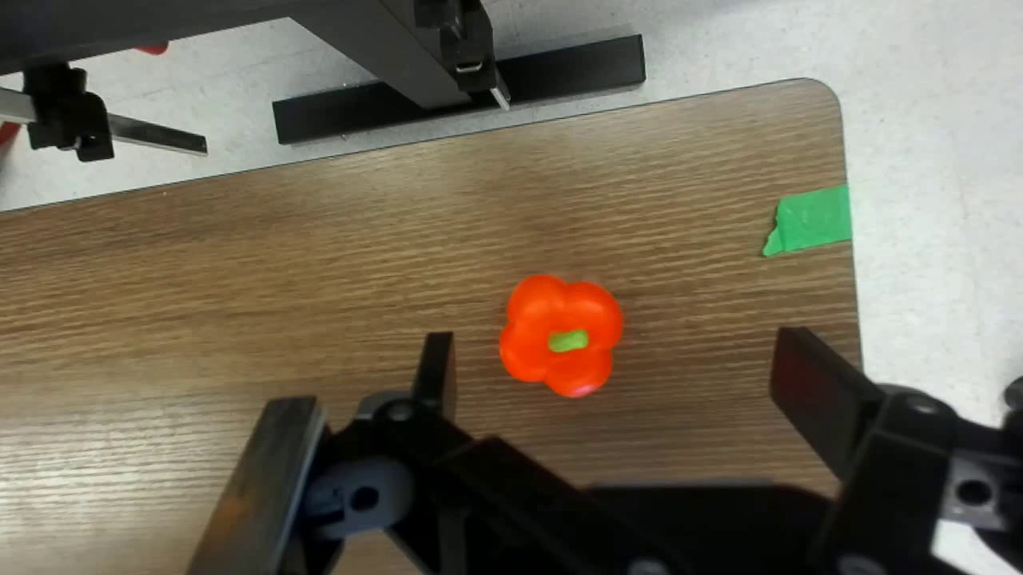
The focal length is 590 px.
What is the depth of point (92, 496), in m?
0.340
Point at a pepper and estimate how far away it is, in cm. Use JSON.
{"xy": [563, 330], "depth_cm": 23.8}
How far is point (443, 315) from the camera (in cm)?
30.0
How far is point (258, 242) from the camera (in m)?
0.307
